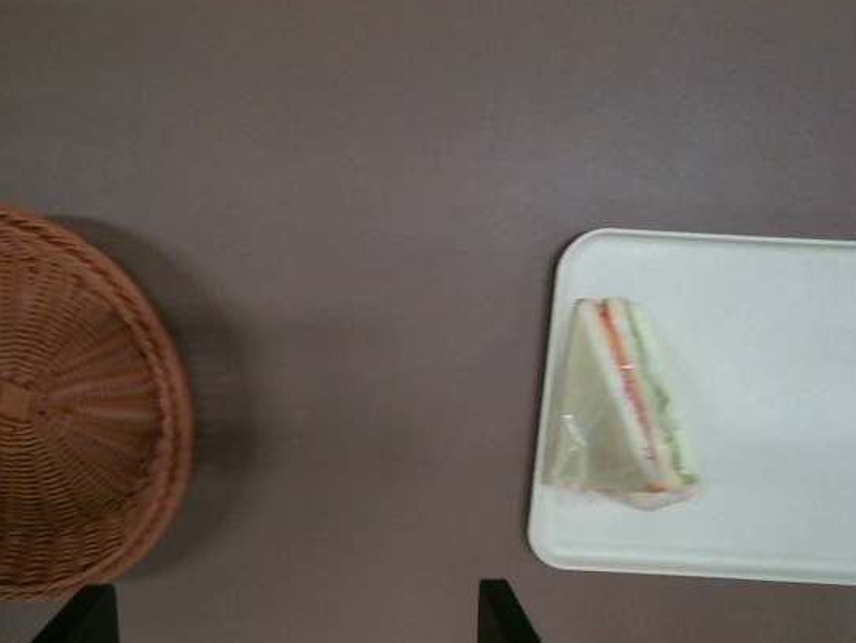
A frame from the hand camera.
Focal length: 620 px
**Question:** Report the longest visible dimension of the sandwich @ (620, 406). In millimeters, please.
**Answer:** 139 mm.

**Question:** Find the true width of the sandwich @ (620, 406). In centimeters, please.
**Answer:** 8.8 cm.

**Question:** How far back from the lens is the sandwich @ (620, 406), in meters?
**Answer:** 0.421 m.

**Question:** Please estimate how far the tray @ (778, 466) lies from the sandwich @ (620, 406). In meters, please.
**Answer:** 0.165 m.

